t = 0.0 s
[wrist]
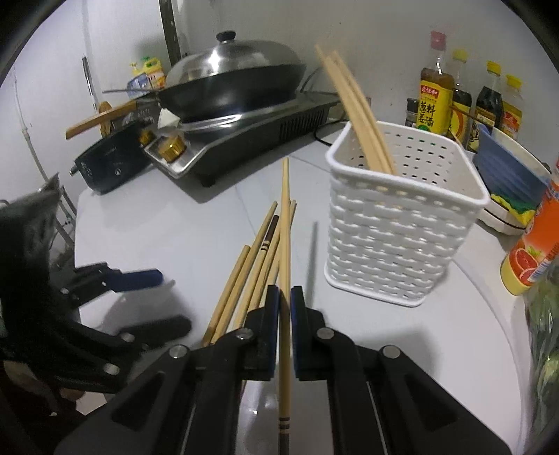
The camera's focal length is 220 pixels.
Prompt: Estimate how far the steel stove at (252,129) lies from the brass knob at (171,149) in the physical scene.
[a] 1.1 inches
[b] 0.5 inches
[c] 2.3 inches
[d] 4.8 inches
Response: d

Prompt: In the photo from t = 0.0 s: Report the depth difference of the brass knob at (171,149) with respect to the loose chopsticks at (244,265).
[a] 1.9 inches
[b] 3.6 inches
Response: a

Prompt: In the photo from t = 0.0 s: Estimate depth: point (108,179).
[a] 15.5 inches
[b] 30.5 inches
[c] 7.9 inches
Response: a

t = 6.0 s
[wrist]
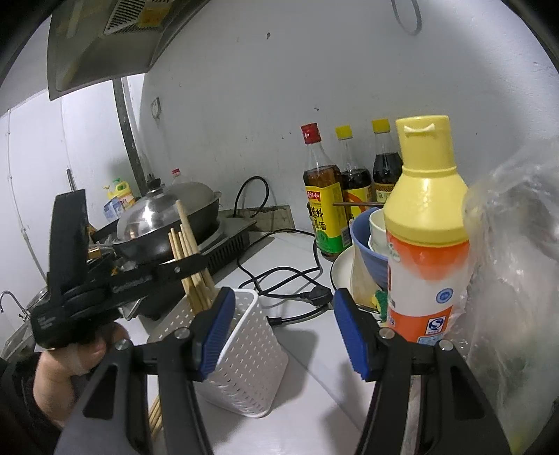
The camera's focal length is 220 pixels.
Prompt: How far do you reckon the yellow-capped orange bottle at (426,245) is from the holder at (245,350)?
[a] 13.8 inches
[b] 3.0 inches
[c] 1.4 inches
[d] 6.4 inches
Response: d

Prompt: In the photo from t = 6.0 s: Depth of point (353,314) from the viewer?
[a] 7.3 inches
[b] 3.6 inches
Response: b

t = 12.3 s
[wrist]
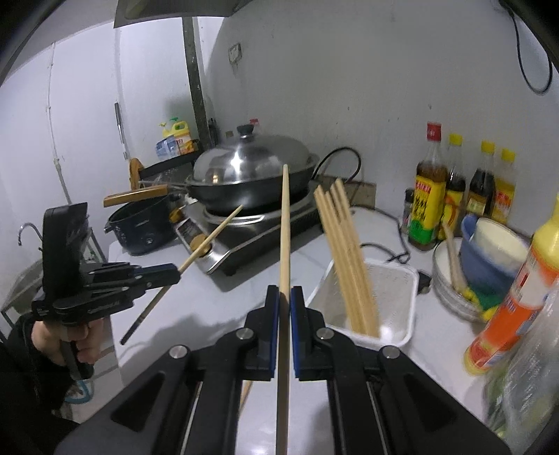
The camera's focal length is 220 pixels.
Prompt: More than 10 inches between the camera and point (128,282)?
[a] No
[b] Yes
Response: a

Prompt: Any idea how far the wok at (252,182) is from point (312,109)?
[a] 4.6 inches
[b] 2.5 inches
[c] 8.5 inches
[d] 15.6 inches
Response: d

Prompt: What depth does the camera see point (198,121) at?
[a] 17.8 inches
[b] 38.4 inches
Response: b

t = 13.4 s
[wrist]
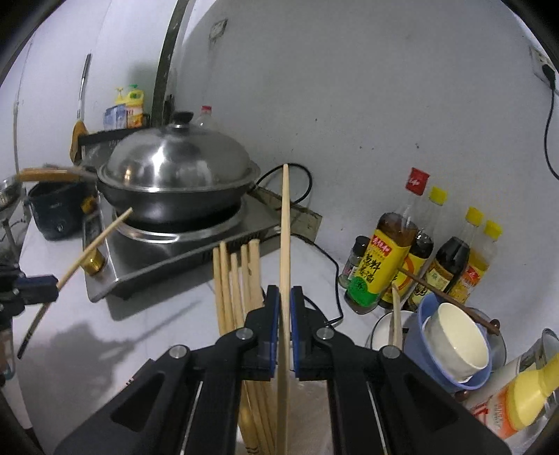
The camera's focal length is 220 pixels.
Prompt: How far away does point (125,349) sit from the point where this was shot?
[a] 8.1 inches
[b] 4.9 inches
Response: a

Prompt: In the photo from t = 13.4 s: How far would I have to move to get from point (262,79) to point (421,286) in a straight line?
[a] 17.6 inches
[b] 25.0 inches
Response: b

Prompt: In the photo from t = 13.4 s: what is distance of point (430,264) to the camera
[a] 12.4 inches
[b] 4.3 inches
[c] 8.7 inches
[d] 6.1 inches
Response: a

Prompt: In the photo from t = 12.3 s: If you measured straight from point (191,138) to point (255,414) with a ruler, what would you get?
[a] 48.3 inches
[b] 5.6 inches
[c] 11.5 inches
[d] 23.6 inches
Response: a

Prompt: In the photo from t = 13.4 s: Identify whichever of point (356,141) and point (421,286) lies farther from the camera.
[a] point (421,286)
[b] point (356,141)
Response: b

